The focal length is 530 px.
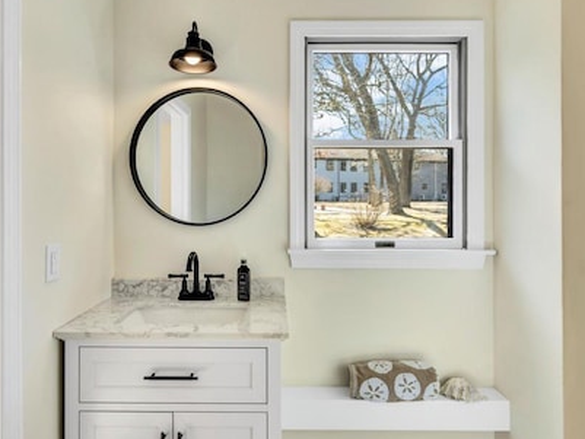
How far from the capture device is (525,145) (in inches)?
84.7

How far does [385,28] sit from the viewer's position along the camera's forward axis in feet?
8.06

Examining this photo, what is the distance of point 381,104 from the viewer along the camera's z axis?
2.59 meters

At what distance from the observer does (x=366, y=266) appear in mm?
2518

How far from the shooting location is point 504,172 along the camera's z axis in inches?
93.5

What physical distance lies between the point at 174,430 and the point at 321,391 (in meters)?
0.81

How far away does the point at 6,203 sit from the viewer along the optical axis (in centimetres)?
157

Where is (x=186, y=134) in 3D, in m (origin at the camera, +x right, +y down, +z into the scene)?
(-0.51, -0.41, 2.56)

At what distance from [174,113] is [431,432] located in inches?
76.8

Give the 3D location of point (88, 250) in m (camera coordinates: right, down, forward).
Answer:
(-0.84, 0.12, 2.26)

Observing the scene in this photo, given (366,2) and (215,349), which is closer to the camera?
(215,349)

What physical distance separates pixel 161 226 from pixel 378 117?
1176mm

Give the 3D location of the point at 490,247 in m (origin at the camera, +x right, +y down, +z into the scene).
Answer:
(0.95, 0.13, 2.51)

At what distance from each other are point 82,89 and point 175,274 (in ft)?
3.04

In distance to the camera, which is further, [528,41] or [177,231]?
[177,231]

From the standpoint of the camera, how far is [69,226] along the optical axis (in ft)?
6.73

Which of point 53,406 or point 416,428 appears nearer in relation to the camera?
point 53,406

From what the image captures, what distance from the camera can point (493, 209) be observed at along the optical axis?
2497 mm

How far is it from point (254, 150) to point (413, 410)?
1357 millimetres

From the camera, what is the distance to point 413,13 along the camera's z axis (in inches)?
97.0

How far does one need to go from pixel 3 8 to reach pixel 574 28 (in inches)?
62.0
